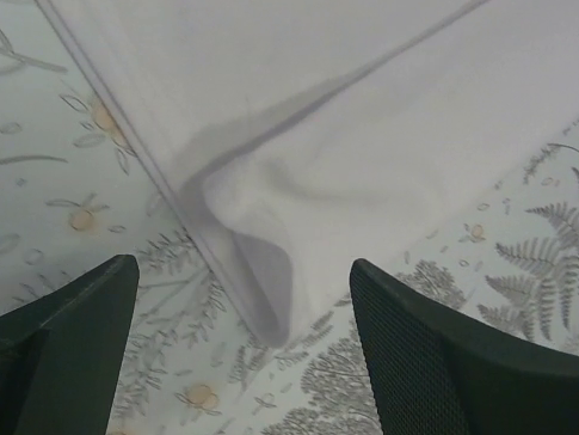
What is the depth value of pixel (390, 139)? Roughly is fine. 0.23 m
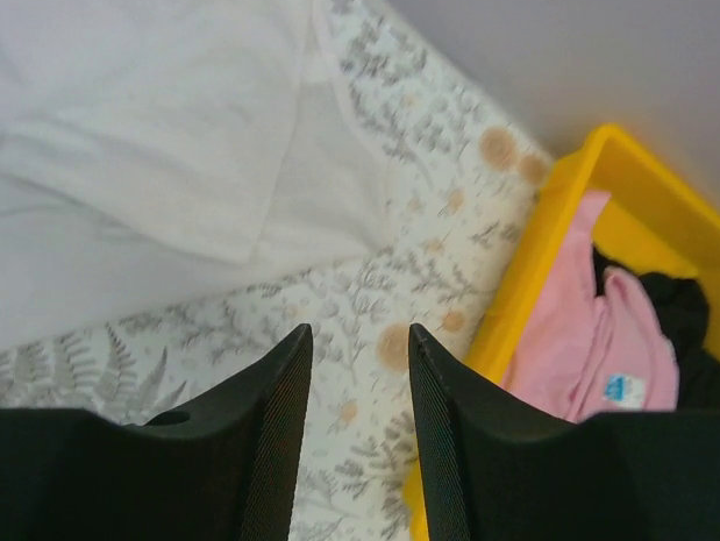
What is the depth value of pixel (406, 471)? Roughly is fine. 0.38 m
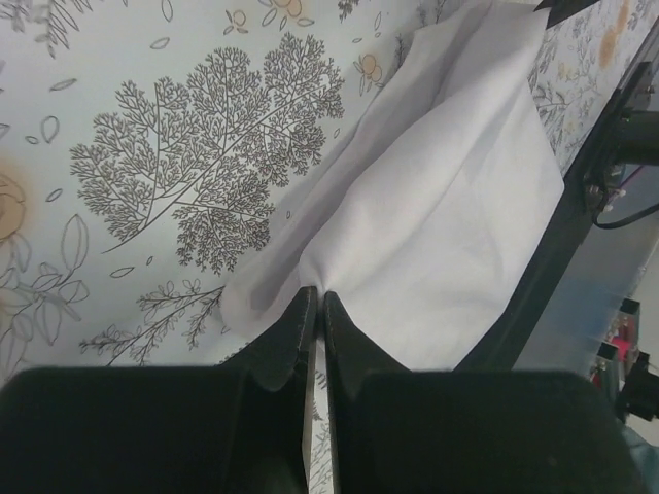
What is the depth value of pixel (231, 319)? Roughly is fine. 0.19 m
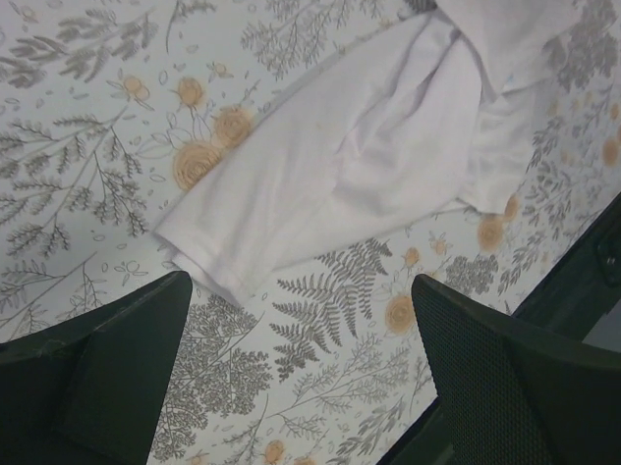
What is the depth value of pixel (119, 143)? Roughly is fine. 0.26 m
